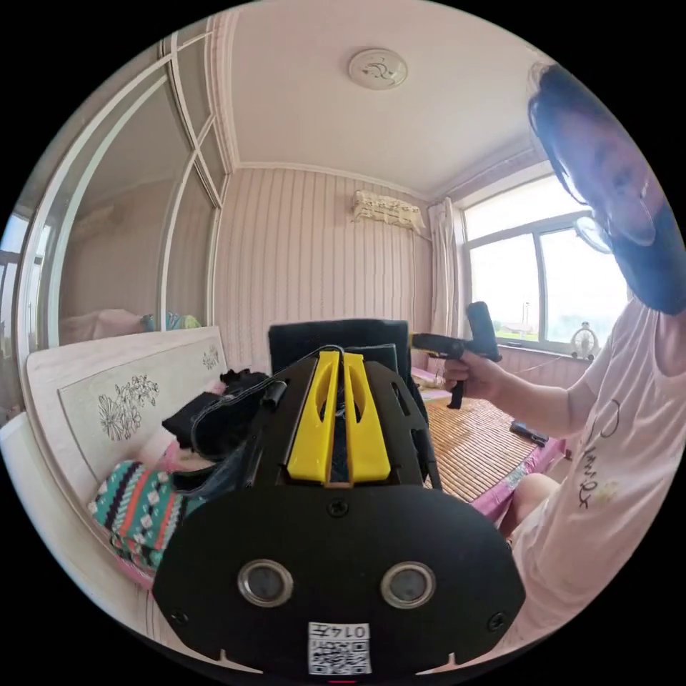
The vector from the surface at (245, 224) to the surface at (242, 287) has a length of 0.85 metres.
The surface at (309, 206) sits 2.31 metres from the camera.
Subtracting the depth of the surface at (245, 224) from that of the surface at (414, 214) gives 0.66 metres.
The surface at (366, 230) lies at roughly 2.61 metres from the camera.
